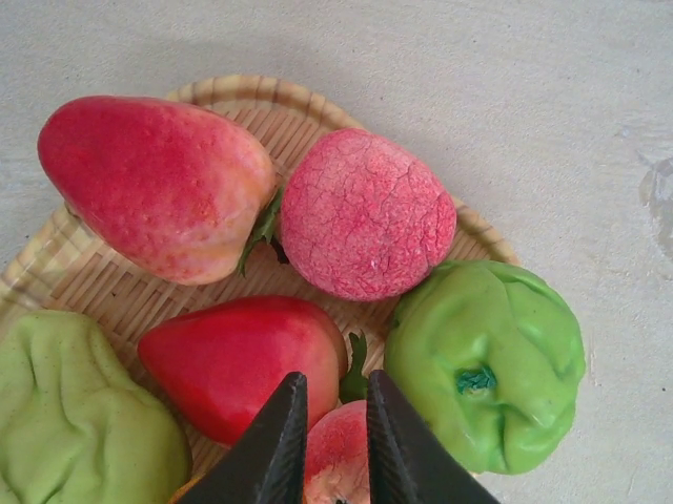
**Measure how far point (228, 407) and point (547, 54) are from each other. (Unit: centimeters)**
23.2 cm.

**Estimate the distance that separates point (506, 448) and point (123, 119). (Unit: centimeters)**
15.4 cm.

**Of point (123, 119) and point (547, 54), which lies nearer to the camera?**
Point (123, 119).

